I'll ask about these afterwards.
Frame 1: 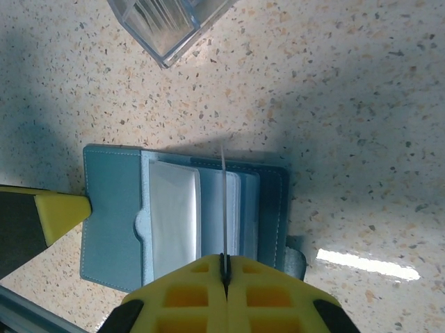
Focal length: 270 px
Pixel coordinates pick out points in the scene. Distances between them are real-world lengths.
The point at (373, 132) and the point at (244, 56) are 7.2cm apart.
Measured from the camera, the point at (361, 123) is 12.1cm away.
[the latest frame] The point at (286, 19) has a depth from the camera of 12.8cm.
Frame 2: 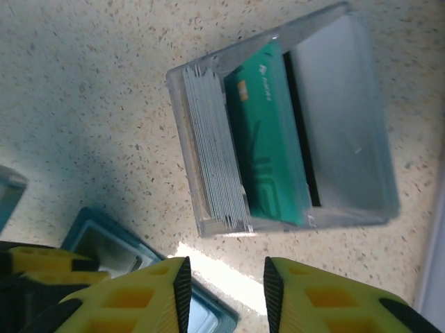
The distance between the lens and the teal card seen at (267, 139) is 14.3cm.
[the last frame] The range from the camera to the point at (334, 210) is 13.4cm.
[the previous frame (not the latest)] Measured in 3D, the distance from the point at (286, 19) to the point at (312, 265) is 12.4cm.
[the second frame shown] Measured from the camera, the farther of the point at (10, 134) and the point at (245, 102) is the point at (10, 134).
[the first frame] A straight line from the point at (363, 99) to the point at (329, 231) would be 6.4cm long.
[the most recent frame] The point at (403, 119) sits 17.2cm from the camera.
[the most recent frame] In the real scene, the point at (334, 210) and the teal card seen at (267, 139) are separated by 4.9cm, point to point.
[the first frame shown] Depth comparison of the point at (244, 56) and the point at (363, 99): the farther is the point at (244, 56).
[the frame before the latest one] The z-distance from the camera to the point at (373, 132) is 11.9cm.
